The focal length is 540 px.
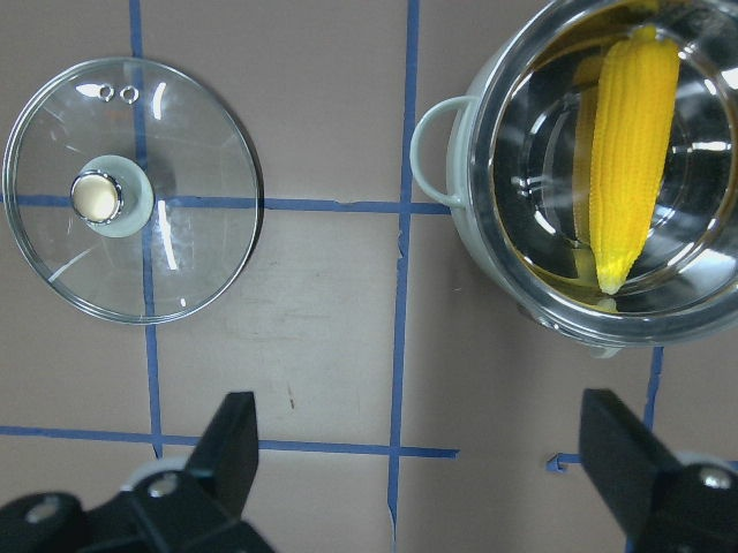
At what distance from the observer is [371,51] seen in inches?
18.12

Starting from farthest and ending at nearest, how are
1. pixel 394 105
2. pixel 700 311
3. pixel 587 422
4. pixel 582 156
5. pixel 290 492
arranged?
pixel 290 492
pixel 394 105
pixel 582 156
pixel 700 311
pixel 587 422

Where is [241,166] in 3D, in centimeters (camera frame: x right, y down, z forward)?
(-12.3, -9.7, 48.6)

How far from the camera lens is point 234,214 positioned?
49.5 cm

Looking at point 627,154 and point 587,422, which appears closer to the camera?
point 587,422

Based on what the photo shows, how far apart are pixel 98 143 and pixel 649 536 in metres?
0.53

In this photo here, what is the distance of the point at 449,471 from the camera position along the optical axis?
53.3 centimetres

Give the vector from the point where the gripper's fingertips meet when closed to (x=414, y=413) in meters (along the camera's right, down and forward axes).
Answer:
(0.024, 0.096, 0.364)

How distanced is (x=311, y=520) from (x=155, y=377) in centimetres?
21.5

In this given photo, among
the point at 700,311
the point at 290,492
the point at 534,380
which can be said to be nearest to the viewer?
the point at 700,311

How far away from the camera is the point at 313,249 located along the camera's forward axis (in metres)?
0.50

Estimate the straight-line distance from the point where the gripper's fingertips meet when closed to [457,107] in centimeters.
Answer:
24.7

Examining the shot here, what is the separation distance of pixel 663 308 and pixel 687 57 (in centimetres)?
18.3

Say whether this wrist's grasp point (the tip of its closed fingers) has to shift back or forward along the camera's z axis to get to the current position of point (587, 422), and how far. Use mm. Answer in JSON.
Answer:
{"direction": "back", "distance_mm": 19}

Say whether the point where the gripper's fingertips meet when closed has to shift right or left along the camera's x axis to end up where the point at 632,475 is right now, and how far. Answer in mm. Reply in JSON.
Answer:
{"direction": "right", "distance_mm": 43}

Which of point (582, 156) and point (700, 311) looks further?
point (582, 156)

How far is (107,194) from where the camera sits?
42.9 cm

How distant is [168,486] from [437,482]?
0.48 metres

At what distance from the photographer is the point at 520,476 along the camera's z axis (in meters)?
0.53

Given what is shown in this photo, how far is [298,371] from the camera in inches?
20.55

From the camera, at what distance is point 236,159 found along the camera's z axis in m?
0.48

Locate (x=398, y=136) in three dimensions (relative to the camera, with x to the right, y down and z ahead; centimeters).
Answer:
(1.7, -12.1, 47.4)

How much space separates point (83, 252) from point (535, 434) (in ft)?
1.53

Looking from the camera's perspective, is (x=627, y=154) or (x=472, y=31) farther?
(x=472, y=31)

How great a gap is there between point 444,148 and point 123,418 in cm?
41.0

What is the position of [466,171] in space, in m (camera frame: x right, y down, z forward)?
(0.057, -0.067, 0.349)

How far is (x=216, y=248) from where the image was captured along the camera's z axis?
19.75 inches
